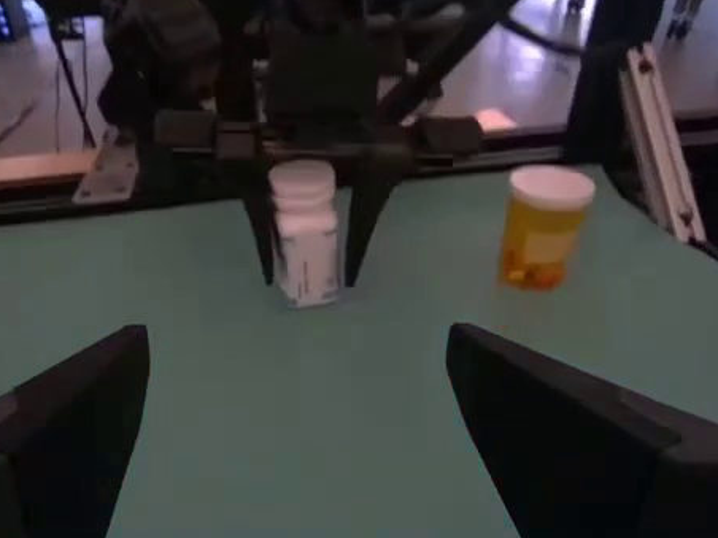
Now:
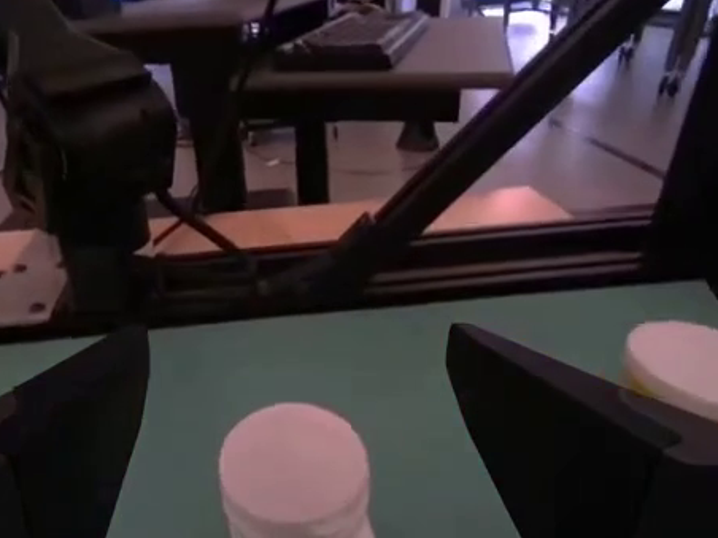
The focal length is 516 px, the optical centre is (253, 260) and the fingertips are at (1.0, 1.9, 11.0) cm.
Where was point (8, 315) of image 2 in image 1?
[100, 195]
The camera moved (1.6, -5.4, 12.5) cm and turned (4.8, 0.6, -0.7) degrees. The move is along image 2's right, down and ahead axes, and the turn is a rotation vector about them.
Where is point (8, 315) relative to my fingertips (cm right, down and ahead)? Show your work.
In image 1: (100, 195)
Lens distortion: small
With the camera's turn undone = (100, 195) rotated by (-4.8, -0.6, 0.7) degrees = (96, 237)
Disparity in x = 96 - 8 = 88 px
Pixels from centre = 96 - 253 = -157 px
Depth = (focal length * move right - pixels from centre * move ahead) / disparity = (516 * 1.6 - (-157) * 12.5) / 88 = (825.6 - (-1962.5)) / 88 = 2788.1 / 88 = 31.7 cm
Right of the camera: about -15.2 cm
Down from the camera: about 3.4 cm
Offset = (right, down, depth) - fingertips = (-15.2, 3.4, 31.7) - (1.0, 1.9, 11.0) = (-16.2, 1.5, 20.7) cm
Between the fingers? no
